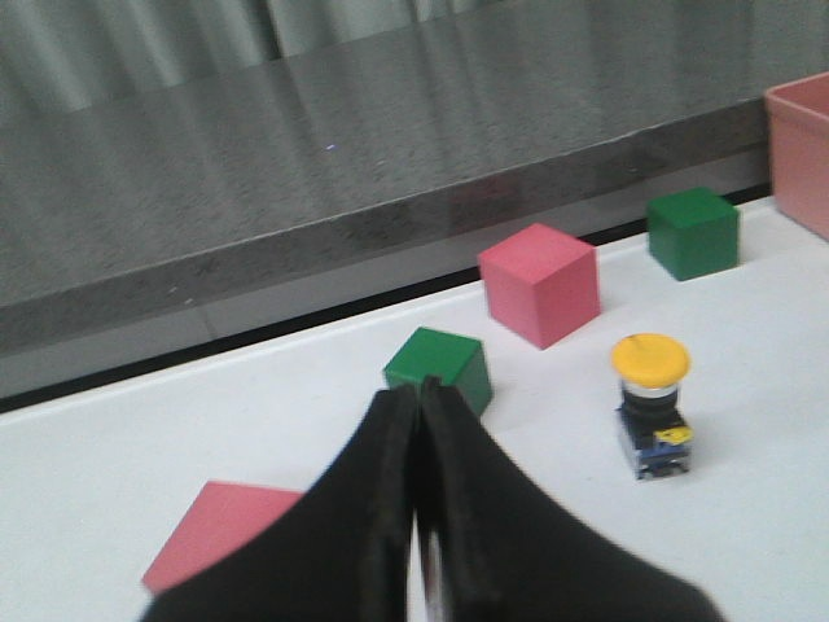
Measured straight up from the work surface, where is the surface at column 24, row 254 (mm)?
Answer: 98
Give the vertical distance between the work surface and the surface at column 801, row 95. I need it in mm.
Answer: 93
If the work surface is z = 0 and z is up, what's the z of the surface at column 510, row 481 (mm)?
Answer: 235
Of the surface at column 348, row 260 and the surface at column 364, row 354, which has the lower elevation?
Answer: surface at column 364, row 354
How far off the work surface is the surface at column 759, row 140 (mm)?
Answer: 58
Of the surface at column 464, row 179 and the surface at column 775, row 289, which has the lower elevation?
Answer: surface at column 775, row 289
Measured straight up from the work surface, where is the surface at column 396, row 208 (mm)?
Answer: 88
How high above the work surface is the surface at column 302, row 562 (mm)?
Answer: 248
